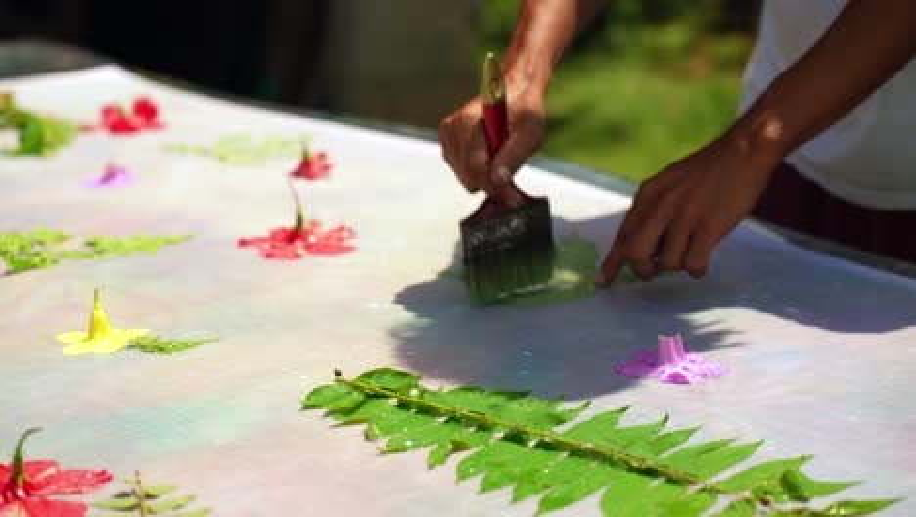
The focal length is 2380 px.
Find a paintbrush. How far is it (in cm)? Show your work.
Pixel: (503, 226)
Edge pixels: (492, 53), (511, 294)
Size in the image = sqrt((511 - 492)^2 + (294 - 53)^2) = 242 px
Physical size ≈ 19.5 cm
Depth = focal length * physical size / size in the image = 2380 * 19.5 / 242 = 191.8 cm
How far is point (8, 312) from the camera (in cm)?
192.1
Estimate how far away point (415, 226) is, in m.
2.151
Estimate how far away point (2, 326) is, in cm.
189.1
